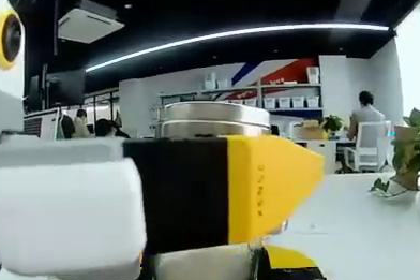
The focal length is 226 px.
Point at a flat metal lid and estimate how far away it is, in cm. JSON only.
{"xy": [215, 116], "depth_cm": 8.0}
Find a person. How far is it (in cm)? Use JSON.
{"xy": [367, 116], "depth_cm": 216.4}
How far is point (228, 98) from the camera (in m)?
5.340
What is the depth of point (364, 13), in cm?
255.8
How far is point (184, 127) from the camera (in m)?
0.081
